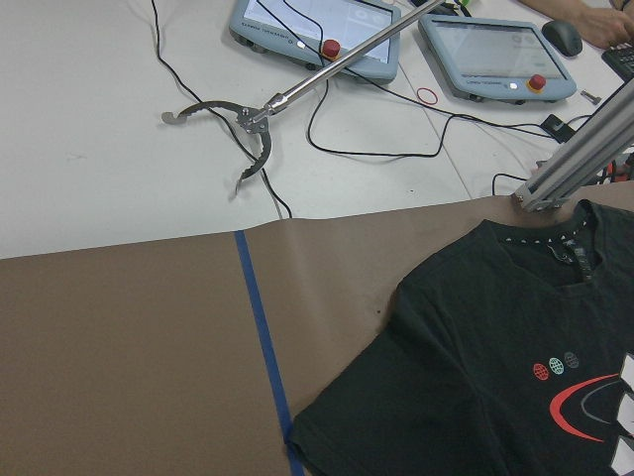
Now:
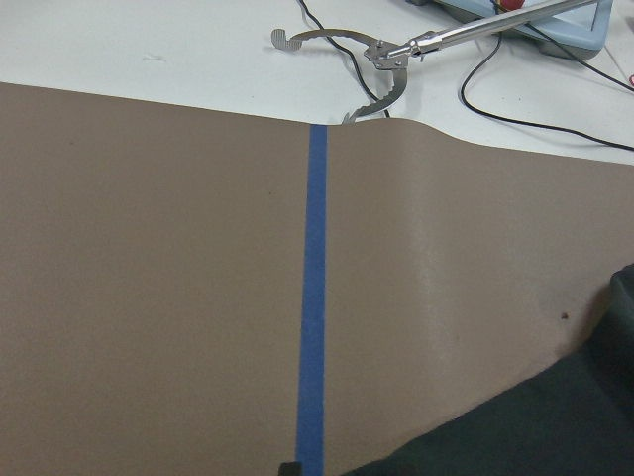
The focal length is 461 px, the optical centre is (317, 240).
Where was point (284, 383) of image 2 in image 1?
[265, 383]
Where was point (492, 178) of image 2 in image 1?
[337, 241]
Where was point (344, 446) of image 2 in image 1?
[296, 401]
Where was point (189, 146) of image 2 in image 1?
[172, 268]
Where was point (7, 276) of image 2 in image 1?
[116, 374]
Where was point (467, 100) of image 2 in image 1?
[313, 141]
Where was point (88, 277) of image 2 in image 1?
[156, 362]
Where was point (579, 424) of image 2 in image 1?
[387, 362]
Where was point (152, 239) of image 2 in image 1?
[177, 332]
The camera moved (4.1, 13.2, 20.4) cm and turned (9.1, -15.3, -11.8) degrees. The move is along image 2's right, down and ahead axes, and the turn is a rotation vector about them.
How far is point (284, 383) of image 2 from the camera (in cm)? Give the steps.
Match in image 1: (265, 383)
Lens distortion: small
Corrected for the turn = (265, 383) rotated by (-9.1, 15.3, 11.8) degrees = (351, 466)
Parallax in y = 466 - 383 = 83 px
Pixels from centre = 466 - 240 = 226 px
Depth = (focal length · move down - pixels from centre · move ahead) / parallax = (461 · 13.2 - 226 · 20.4) / 83 = (6085.2 - 4610.4) / 83 = 1474.8 / 83 = 17.8 cm
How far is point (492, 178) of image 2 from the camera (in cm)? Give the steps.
Match in image 1: (337, 241)
Lens distortion: small
Corrected for the turn = (337, 241) rotated by (-9.1, 15.3, 11.8) degrees = (457, 334)
Parallax in y = 334 - 178 = 156 px
Pixels from centre = 334 - 240 = 94 px
Depth = (focal length · move down - pixels from centre · move ahead) / parallax = (461 · 13.2 - 94 · 20.4) / 156 = (6085.2 - 1917.6) / 156 = 4167.6 / 156 = 26.7 cm
